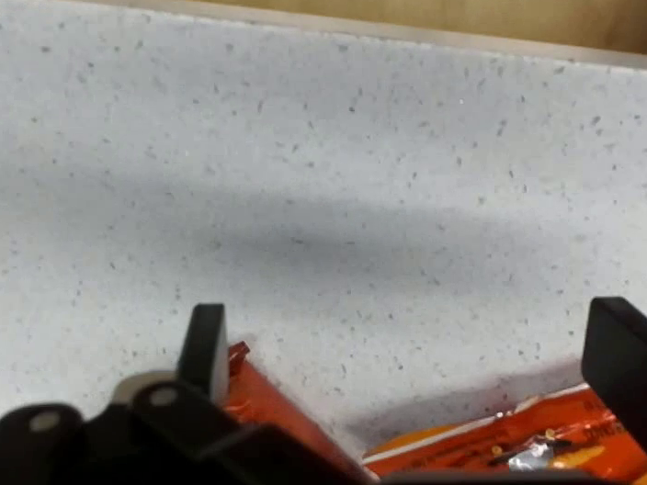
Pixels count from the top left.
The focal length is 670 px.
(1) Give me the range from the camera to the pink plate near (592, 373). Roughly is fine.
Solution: There isn't a pink plate in this view.
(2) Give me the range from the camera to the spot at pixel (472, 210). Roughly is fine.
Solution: I'd estimate 10 inches.
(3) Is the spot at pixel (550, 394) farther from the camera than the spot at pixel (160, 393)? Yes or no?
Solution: yes
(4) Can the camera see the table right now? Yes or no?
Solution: yes
